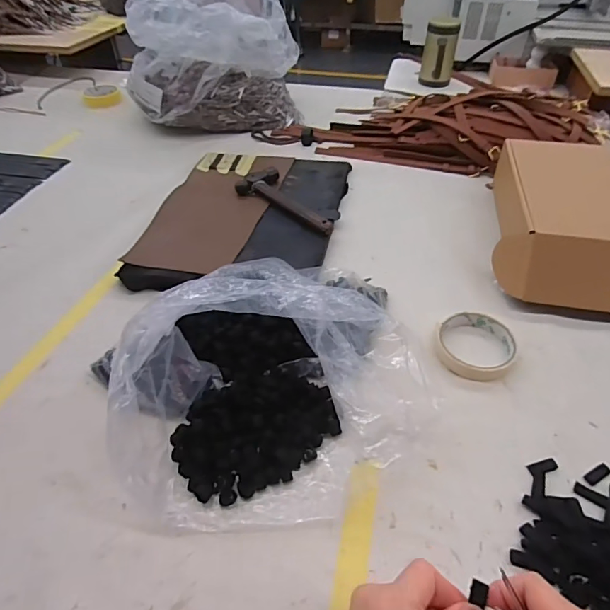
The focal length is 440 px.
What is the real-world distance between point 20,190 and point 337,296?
67.5 centimetres

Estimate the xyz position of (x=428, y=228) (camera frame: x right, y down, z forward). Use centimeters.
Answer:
(19.6, -12.2, 68.8)

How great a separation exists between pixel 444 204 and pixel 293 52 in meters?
0.530

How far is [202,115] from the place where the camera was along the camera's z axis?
88.3cm

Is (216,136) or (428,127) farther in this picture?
(216,136)

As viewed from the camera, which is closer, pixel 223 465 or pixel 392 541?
pixel 392 541

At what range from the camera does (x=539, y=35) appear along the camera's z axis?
1195 millimetres

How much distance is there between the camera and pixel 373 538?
358 millimetres

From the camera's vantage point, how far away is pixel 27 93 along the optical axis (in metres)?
1.081

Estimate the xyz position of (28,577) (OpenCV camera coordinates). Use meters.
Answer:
(-0.208, 0.205, 0.341)

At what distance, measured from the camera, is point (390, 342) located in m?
0.365

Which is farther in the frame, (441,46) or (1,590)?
(441,46)

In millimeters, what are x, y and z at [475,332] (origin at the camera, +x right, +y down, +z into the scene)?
(202, 33, 515)

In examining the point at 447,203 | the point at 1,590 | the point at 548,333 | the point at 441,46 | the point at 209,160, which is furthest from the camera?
the point at 441,46

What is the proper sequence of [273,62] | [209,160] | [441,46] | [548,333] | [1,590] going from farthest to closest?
1. [441,46]
2. [273,62]
3. [209,160]
4. [548,333]
5. [1,590]

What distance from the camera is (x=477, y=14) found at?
1201mm

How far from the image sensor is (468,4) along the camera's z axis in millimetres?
1192

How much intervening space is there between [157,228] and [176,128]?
14.08 inches

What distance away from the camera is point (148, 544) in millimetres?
355

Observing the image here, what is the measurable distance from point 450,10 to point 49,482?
4.908 ft

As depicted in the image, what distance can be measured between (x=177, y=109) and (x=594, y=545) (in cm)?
91.4

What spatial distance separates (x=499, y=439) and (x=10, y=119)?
3.693ft

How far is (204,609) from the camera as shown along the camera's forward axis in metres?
0.328
